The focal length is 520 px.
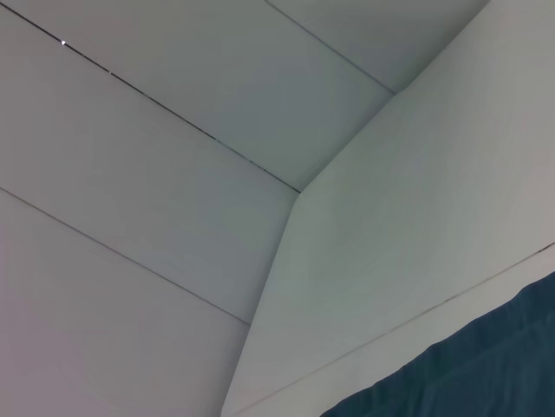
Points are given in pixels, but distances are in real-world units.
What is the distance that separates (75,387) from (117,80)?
0.645 m

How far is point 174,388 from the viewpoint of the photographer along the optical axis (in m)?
1.024

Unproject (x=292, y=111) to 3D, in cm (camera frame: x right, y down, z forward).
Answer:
(2.3, -22.0, 116.1)

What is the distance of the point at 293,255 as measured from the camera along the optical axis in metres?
1.109

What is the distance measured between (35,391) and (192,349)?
0.290 meters

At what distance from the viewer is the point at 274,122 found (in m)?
1.190

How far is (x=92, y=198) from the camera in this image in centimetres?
107.6

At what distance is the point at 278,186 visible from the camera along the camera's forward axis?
1.318 metres

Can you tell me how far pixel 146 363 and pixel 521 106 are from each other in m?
0.789

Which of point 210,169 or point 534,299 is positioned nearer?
point 534,299

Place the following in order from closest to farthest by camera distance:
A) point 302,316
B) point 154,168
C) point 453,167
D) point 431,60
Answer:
1. point 453,167
2. point 302,316
3. point 431,60
4. point 154,168

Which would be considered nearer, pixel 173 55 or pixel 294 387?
pixel 294 387

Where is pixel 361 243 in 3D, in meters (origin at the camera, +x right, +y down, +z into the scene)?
(0.121, 0.050, 0.804)

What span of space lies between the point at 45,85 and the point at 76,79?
6.6 cm

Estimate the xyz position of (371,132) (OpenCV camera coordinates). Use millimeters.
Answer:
(184, -162, 1084)

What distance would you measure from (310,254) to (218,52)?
0.455 meters

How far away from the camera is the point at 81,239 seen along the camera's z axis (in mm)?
1040

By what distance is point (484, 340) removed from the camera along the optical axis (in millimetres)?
435

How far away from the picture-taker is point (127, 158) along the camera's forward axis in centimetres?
114.0

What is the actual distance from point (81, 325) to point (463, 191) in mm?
731

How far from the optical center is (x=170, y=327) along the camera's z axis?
1062 mm

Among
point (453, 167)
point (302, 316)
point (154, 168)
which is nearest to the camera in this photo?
point (453, 167)

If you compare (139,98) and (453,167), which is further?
(139,98)
